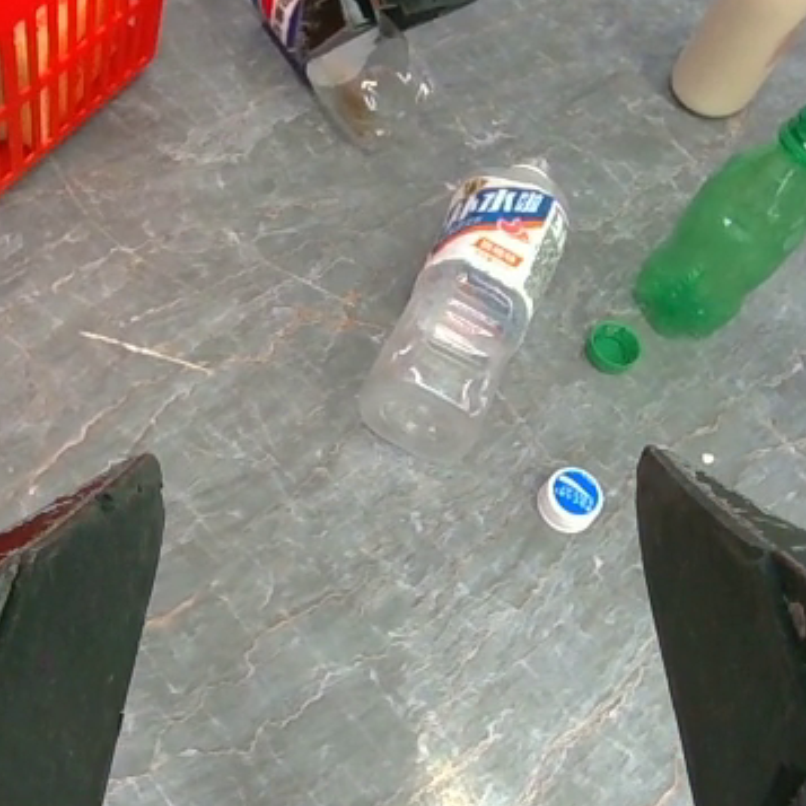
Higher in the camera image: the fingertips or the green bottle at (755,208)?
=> In the camera image, the green bottle at (755,208) appears higher than the fingertips.
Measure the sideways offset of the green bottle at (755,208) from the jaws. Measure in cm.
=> About 17.7 centimeters to the right.
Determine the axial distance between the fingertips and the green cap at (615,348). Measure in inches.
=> It's 10.1 inches.
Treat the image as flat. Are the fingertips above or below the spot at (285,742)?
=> The fingertips appear above the spot at (285,742) in the image.
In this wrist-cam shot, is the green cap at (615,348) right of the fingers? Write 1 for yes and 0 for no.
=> 1
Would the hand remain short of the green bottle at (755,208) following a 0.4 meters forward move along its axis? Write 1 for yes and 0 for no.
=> 0
